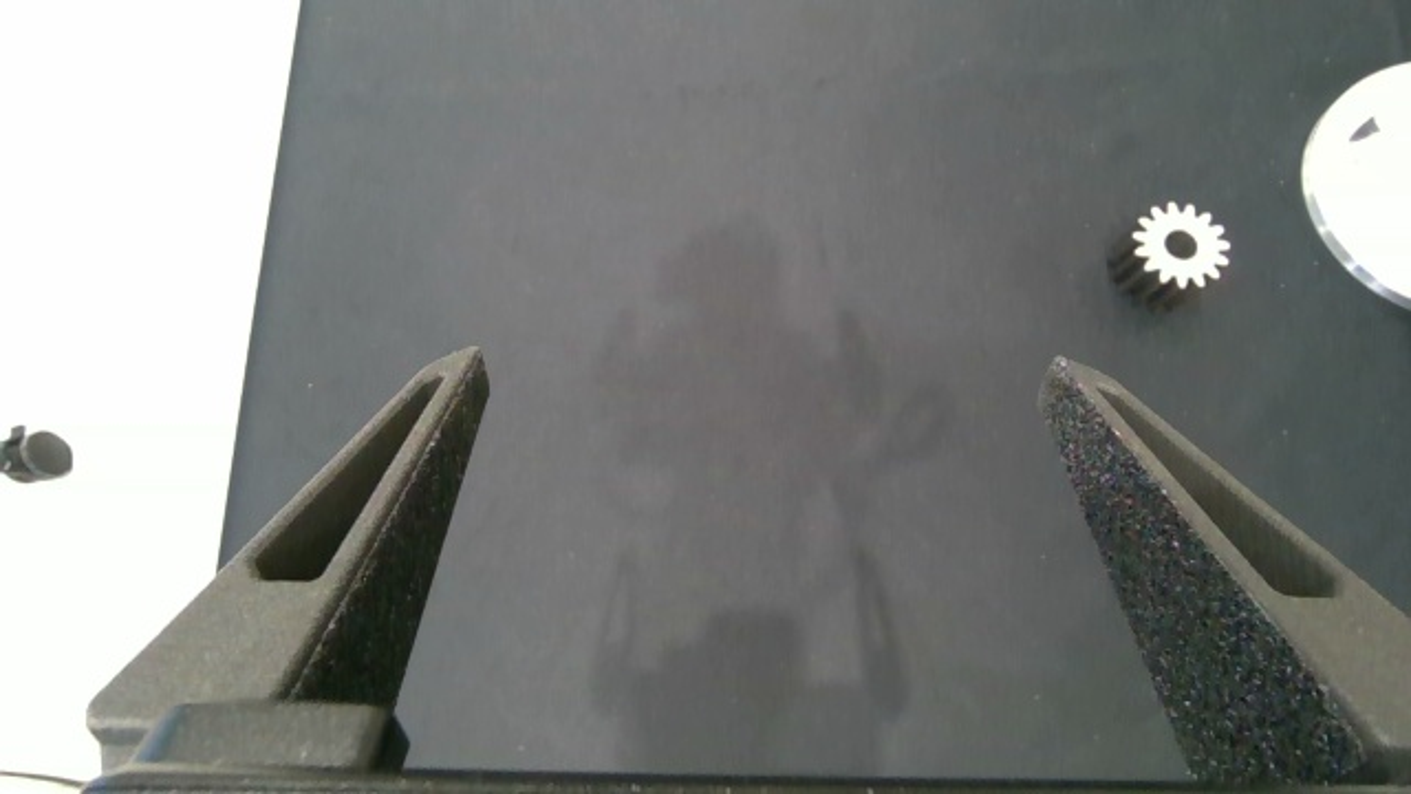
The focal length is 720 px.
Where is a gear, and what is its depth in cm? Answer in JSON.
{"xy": [1173, 256], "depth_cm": 33.1}
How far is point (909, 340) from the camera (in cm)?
34.7
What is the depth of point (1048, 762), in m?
0.30
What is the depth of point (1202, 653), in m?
0.08
